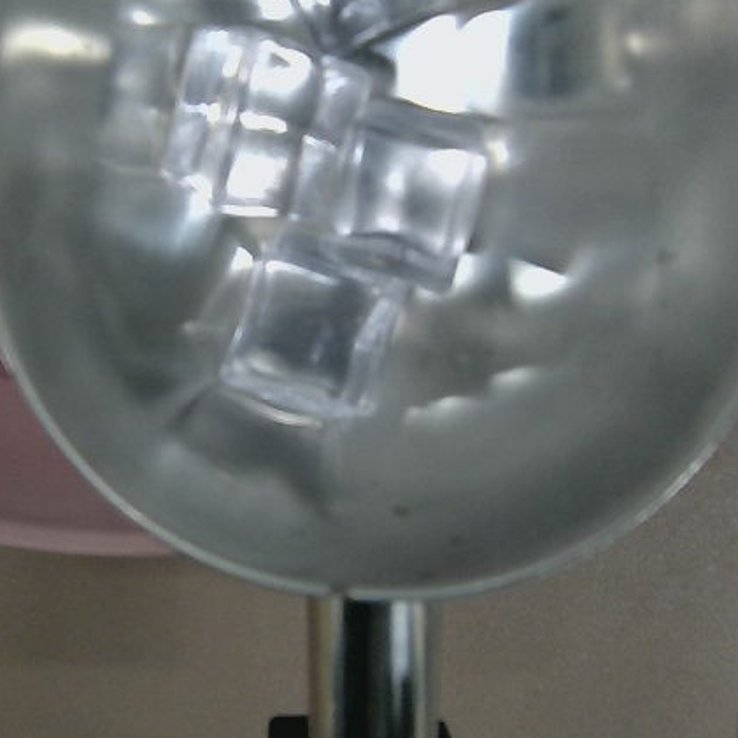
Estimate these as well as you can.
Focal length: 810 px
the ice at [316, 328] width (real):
2.1 centimeters
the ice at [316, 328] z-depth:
11.5 centimeters
